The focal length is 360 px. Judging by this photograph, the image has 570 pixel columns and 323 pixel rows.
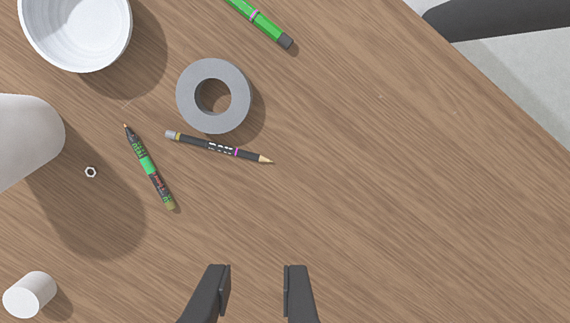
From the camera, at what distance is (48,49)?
29.2 cm

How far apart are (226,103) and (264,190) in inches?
3.53

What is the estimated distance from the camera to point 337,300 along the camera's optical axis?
376 mm

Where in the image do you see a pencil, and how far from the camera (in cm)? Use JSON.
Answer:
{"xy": [262, 22], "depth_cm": 29.6}

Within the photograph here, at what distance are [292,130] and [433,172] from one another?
0.140 meters

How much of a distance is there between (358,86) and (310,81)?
0.043 metres

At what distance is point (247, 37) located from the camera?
309 millimetres

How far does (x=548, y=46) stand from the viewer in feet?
2.906

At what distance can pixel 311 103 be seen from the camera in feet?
1.058

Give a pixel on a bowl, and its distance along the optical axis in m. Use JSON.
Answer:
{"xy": [77, 31], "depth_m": 0.306}

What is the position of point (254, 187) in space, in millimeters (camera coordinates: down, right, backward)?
(25, -30, -344)

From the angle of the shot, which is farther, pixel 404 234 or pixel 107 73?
pixel 404 234

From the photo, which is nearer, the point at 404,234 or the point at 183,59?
the point at 183,59

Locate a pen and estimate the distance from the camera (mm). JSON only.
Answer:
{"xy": [150, 169], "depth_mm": 333}

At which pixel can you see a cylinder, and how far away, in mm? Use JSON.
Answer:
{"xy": [29, 295], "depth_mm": 349}

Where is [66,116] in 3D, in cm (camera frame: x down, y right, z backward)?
(-4.2, -20.2, -33.0)

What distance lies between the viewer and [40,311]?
1.268 feet

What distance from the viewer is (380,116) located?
0.324 m

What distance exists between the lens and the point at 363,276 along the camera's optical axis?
0.367 m

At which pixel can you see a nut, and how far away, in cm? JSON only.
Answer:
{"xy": [89, 173], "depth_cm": 34.2}

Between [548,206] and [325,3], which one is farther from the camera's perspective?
[548,206]

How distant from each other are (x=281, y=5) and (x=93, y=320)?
378 mm
